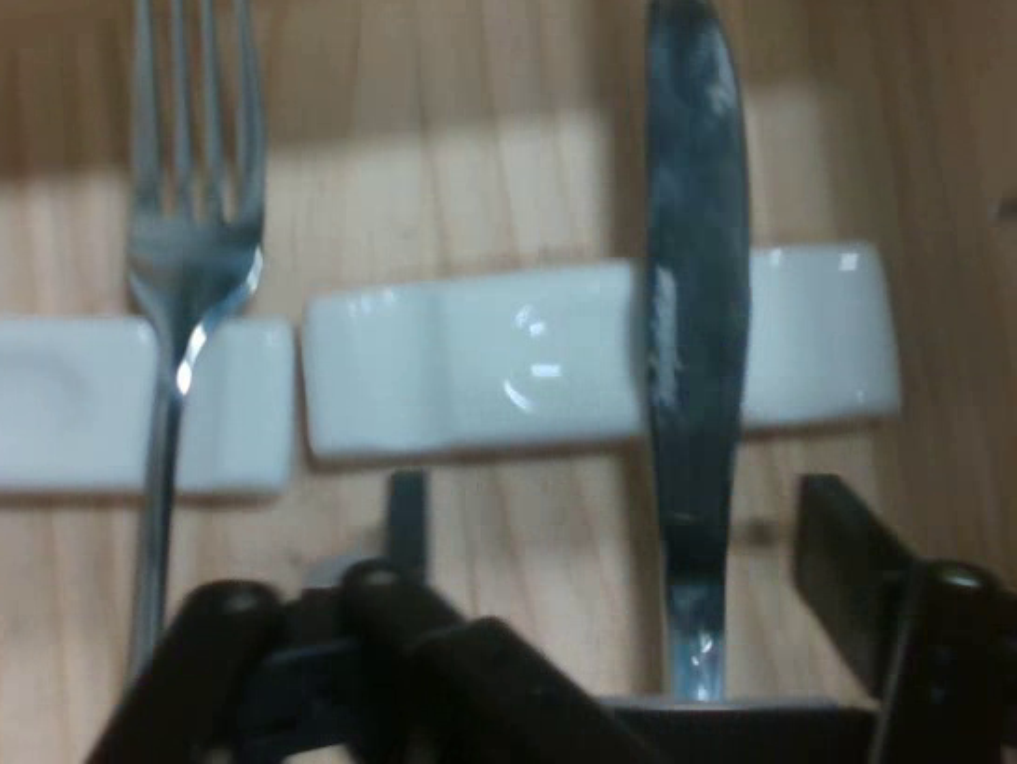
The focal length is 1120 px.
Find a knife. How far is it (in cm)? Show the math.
Location: (695, 284)
Edge pixels: (647, 330), (747, 330)
Apparent size = 747 - 647 = 100 px
Real size ~ 1.9 cm
Depth = focal length * real size / apparent size = 1120 * 1.9 / 100 = 21.3 cm
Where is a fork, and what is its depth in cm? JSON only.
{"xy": [194, 261], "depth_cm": 22.6}
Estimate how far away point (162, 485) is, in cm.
22.2
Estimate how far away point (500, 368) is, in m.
0.22
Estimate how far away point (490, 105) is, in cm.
23.6
